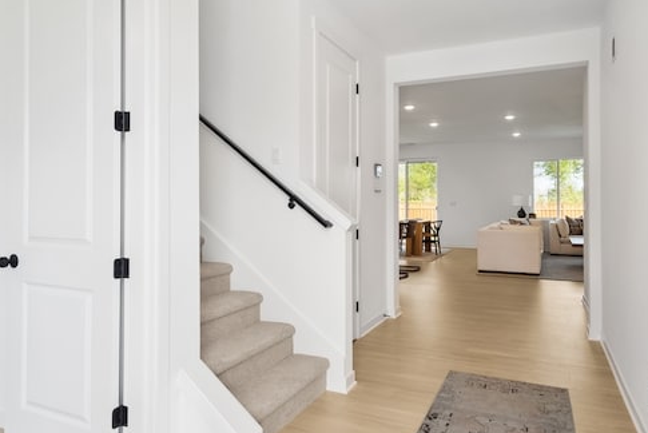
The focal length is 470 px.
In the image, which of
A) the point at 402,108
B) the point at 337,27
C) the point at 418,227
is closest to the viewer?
the point at 337,27

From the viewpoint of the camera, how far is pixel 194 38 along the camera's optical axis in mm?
2119

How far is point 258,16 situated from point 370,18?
1.03 meters

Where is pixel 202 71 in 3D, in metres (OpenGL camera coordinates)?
(-0.92, 1.10, -3.53)

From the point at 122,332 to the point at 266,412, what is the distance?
0.84 m

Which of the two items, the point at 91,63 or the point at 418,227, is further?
the point at 418,227

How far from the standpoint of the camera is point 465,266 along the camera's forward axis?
847 centimetres

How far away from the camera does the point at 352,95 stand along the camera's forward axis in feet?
13.1

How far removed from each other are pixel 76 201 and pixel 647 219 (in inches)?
101

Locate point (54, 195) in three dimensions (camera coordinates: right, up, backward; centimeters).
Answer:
(-120, 9, -212)

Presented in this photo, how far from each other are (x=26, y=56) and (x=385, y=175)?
10.9 ft

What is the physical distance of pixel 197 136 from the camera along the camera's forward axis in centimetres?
216

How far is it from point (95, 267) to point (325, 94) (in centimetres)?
213

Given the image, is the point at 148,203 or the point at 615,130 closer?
the point at 148,203

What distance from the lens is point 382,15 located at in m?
3.75

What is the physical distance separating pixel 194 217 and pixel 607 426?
7.77 ft

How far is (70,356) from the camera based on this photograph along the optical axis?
2100 millimetres

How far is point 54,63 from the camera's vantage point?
6.89 feet

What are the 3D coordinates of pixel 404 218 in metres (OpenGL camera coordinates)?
(2.22, -0.04, -12.91)

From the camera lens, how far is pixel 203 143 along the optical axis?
3.47m

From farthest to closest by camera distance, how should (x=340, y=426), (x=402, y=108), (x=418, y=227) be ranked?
(x=418, y=227) → (x=402, y=108) → (x=340, y=426)

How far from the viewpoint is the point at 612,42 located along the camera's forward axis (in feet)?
10.2

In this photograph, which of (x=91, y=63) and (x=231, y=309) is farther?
(x=231, y=309)
